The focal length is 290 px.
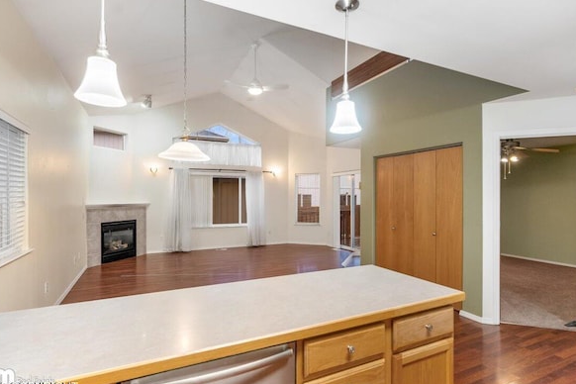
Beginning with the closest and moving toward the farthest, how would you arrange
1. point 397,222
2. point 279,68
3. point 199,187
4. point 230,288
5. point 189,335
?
point 189,335 → point 230,288 → point 397,222 → point 279,68 → point 199,187

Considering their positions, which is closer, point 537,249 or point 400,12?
point 400,12

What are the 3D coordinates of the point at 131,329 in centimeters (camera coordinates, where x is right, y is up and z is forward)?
(-57, -50, 106)

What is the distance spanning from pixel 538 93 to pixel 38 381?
13.2 feet

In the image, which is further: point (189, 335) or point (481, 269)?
point (481, 269)

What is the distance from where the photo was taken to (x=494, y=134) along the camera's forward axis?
315cm

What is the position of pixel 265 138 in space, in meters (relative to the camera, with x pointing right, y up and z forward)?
(-0.64, 1.53, 8.39)

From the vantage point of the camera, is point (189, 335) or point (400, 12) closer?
point (189, 335)

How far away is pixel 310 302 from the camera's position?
4.40 ft

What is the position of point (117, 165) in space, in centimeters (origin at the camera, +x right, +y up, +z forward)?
(-382, 58, 656)

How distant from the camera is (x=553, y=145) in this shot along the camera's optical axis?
18.9 ft

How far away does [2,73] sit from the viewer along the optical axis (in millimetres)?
2172

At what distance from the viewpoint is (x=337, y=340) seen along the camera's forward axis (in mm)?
1160

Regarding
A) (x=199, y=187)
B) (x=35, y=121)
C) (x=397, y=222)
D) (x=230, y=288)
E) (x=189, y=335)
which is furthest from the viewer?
(x=199, y=187)

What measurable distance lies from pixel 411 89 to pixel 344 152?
3.71 meters

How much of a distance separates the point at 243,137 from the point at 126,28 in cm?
509

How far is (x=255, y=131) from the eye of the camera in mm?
8298

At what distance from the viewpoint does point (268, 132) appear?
27.7 ft

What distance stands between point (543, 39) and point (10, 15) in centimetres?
385

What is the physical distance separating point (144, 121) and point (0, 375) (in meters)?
7.19

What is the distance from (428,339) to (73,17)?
3.67m

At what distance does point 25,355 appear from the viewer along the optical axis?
2.88 feet

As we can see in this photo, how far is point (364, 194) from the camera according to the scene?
4.77 metres
